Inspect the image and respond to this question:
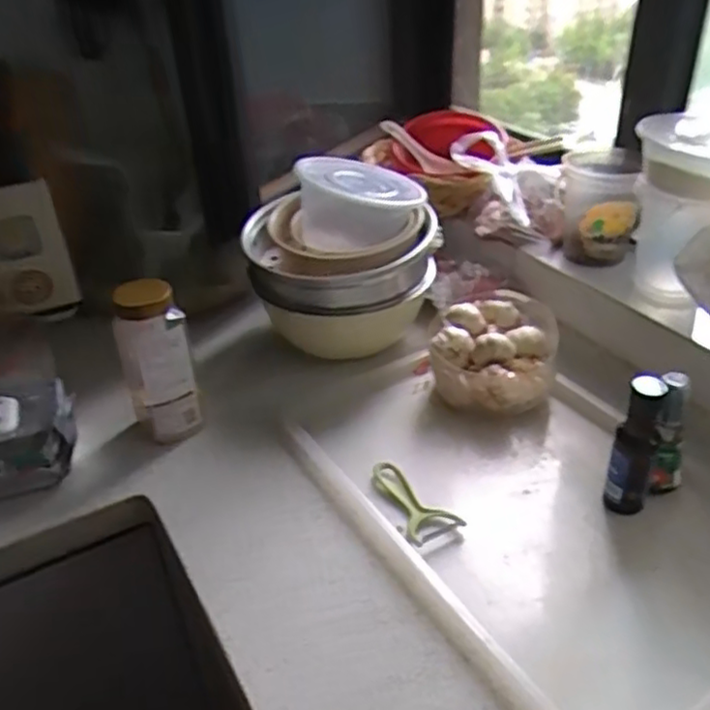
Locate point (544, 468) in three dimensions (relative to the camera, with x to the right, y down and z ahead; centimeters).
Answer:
(21.5, 12.9, 79.8)

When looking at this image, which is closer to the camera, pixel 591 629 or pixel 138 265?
pixel 591 629

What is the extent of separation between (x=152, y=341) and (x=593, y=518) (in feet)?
1.690

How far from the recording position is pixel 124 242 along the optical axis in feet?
3.355

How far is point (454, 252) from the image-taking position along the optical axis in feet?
3.549

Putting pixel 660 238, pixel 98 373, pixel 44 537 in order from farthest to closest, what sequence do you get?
1. pixel 98 373
2. pixel 660 238
3. pixel 44 537

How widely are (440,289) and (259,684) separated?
0.583m

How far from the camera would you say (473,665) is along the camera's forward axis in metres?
0.610

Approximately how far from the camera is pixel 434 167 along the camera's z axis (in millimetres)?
1181

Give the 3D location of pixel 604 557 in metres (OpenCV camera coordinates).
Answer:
(0.254, 0.207, 0.716)

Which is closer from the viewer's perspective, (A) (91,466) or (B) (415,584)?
(B) (415,584)

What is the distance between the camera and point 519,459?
0.823 metres

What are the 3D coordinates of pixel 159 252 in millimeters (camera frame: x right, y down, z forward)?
(-282, -147, 1013)

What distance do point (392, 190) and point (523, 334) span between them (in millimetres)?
253

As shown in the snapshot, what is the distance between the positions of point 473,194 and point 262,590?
661 mm

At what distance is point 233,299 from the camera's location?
1116 mm

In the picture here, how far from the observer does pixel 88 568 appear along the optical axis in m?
0.856

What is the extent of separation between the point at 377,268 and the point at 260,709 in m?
0.504

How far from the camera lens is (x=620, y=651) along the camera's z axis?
64.4 cm

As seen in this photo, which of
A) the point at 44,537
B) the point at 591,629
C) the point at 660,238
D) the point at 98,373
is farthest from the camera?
the point at 98,373

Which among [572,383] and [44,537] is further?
[572,383]

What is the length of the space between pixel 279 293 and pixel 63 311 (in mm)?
398

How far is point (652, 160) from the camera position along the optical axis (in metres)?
0.814
